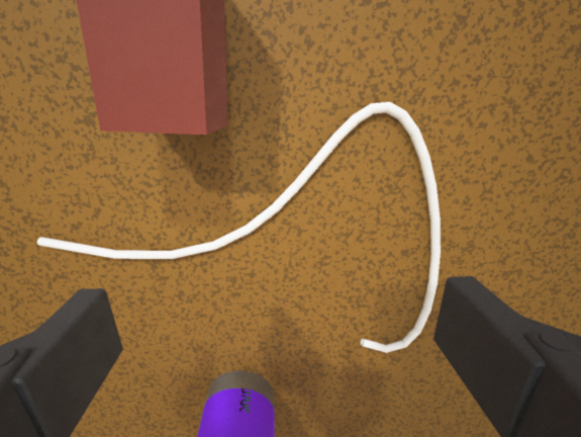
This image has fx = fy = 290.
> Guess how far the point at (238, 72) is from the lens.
14.7 centimeters
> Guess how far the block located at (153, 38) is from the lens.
9.5 centimeters
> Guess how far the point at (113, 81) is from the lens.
9.9 centimeters
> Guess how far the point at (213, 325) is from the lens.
20.4 centimeters
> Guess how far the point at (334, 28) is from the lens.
14.3 centimeters
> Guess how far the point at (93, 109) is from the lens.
14.9 centimeters
